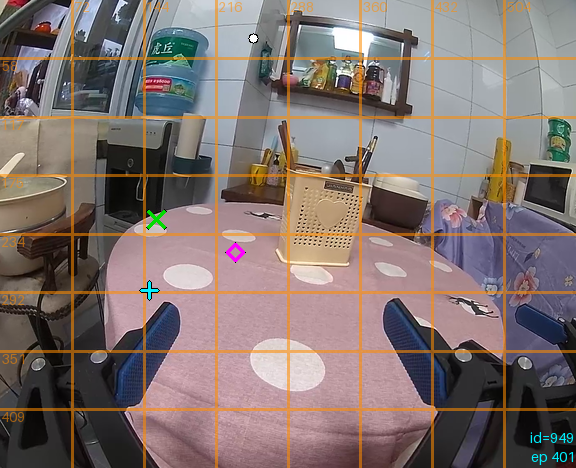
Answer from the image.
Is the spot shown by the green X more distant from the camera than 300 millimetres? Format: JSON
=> {"answer": true}
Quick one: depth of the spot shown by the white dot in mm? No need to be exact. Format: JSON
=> {"answer_mm": 857}
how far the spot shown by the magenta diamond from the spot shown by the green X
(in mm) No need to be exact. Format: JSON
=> {"answer_mm": 226}
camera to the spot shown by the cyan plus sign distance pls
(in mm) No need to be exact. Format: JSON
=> {"answer_mm": 275}
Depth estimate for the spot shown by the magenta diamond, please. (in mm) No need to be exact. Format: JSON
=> {"answer_mm": 437}
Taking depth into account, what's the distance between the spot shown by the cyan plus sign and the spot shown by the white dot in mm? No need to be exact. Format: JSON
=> {"answer_mm": 1085}
